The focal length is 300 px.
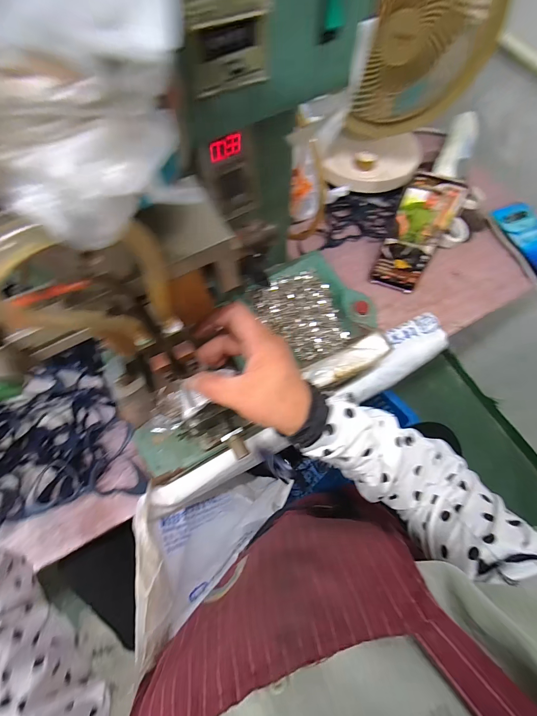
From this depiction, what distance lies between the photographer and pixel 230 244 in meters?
0.168

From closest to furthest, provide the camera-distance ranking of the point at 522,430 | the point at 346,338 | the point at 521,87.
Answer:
the point at 346,338 < the point at 521,87 < the point at 522,430

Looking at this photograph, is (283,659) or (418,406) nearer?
(283,659)

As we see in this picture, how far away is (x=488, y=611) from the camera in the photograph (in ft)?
0.567

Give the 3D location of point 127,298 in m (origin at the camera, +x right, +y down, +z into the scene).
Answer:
(-0.074, -0.031, 0.155)

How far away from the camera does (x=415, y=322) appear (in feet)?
1.589

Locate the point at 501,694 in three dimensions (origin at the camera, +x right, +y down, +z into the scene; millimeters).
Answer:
(115, 167, 147)

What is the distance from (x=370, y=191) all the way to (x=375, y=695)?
0.626 meters

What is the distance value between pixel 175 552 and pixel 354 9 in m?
0.582

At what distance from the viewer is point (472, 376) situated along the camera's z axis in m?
1.181

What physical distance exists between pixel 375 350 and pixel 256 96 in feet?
1.003

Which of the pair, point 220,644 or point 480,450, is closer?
point 220,644

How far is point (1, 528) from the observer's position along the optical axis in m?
0.384

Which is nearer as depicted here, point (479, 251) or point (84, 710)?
point (84, 710)

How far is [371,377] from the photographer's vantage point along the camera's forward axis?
0.458 m

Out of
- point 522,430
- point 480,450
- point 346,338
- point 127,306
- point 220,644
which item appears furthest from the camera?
point 480,450

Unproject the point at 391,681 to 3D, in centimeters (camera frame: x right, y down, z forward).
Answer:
(7.2, 19.0, 17.4)

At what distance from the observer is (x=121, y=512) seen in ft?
1.310

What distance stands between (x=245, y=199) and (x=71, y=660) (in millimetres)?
503

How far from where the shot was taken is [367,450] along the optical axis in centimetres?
25.7

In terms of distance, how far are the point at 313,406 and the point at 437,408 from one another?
1.304 metres

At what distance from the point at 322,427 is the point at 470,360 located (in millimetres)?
1167

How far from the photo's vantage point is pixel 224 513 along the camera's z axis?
577mm
